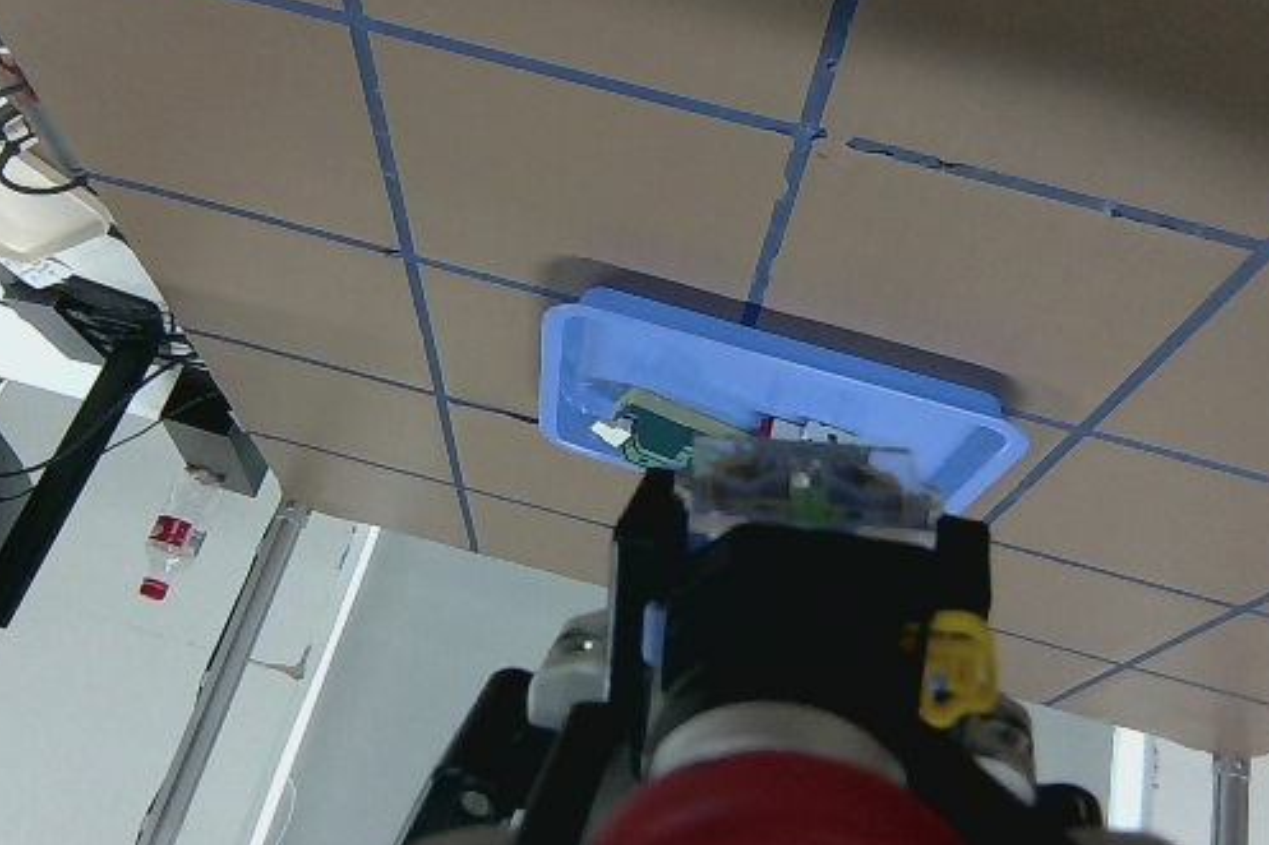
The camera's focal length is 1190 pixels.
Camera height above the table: 379 millimetres.
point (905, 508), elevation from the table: 313 millimetres.
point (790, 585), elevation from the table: 331 millimetres.
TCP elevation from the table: 353 millimetres.
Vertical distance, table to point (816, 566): 327 millimetres.
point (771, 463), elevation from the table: 308 millimetres.
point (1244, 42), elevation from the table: 0 millimetres.
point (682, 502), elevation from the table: 320 millimetres.
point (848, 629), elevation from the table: 336 millimetres.
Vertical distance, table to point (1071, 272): 0 millimetres.
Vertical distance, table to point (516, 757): 356 millimetres.
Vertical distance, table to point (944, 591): 326 millimetres.
